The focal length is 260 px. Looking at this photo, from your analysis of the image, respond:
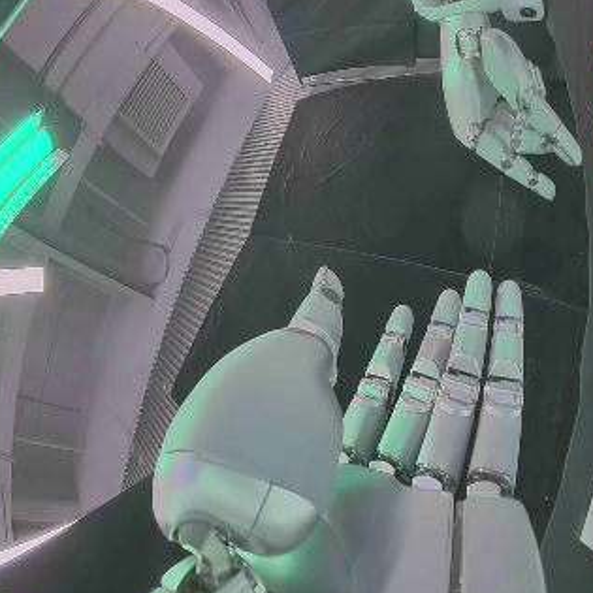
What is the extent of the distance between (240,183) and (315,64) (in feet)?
2.196

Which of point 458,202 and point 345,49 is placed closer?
point 458,202

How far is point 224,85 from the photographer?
6.249ft

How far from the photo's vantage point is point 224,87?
6.244 ft

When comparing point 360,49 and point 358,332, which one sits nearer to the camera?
point 358,332

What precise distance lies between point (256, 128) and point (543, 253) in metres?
1.586

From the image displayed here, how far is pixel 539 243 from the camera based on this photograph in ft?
1.657

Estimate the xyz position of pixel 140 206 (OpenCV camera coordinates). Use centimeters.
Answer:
(-118.9, -55.8, 171.3)

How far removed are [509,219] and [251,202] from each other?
1118mm

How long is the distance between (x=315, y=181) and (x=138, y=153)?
157.8cm

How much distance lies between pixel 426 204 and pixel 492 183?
0.230 meters

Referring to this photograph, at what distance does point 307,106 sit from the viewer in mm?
1275

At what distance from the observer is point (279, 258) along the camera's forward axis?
1.030 metres

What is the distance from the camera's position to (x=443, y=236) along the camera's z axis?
27.02 inches

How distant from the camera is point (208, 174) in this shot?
1713 millimetres

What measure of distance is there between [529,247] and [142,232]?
2211 mm

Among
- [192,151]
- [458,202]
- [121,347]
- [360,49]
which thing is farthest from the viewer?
[192,151]

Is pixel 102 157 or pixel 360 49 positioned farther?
pixel 102 157

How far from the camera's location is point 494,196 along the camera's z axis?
0.619 m

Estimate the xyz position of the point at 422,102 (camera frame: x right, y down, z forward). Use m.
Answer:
(0.510, -0.660, 0.876)

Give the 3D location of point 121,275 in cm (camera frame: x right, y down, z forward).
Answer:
(-134.3, -14.3, 171.3)

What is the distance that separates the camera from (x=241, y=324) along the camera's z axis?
1028 mm

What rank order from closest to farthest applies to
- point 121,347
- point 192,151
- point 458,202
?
1. point 458,202
2. point 121,347
3. point 192,151
